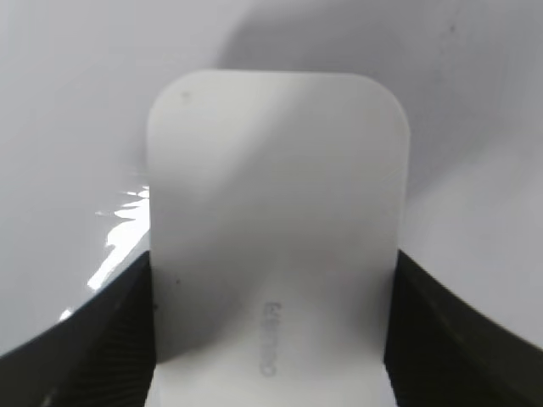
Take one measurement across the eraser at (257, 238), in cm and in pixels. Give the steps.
Physical span ≈ 6.0 cm
Edges: (151, 238), (397, 238)
Span in pixels = 397 - 151 = 246 px
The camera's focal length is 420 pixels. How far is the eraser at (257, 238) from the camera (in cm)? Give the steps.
Distance from the camera = focal length · physical span / span in pixels = 420 · 6.0 / 246 = 10.2 cm
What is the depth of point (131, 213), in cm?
18.8
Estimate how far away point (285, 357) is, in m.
0.11
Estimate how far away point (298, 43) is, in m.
0.17
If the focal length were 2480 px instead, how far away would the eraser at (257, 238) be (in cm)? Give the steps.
Distance from the camera = focal length · physical span / span in pixels = 2480 · 6.0 / 246 = 60.5 cm
